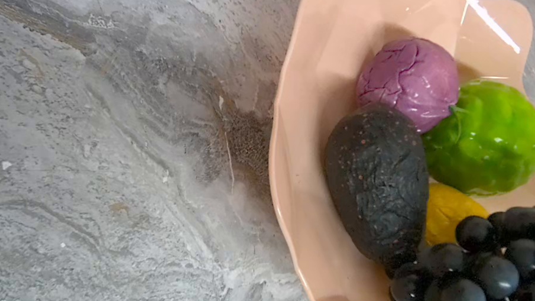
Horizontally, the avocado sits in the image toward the right.
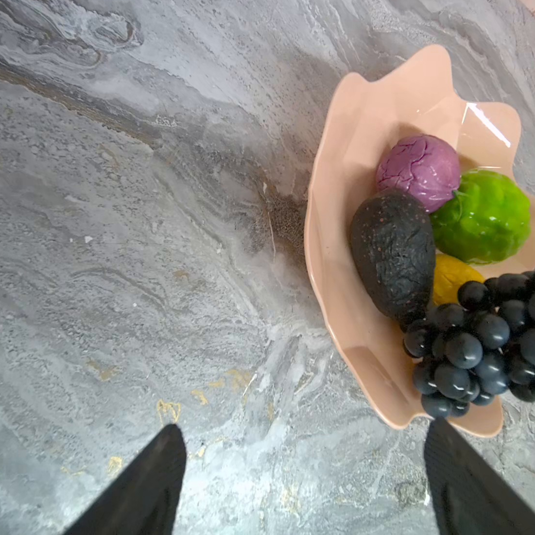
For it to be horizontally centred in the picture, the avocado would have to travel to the left.
